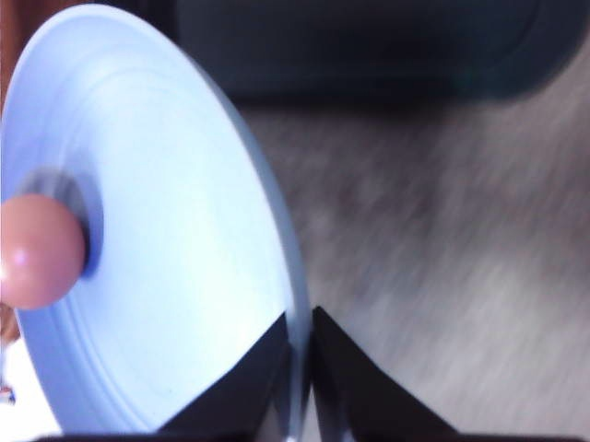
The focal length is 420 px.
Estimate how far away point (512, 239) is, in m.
0.136
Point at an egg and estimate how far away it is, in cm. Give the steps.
Position in the image: (41, 235)
Edge pixels: (42, 195), (42, 306)
Size in the image = 306 - 195 = 111 px
Actual size: about 4.9 cm
Distance from the camera = focal length * actual size / size in the image = 420 * 4.9 / 111 = 18.5 cm
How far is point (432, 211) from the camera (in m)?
0.151
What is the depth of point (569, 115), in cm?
12.3
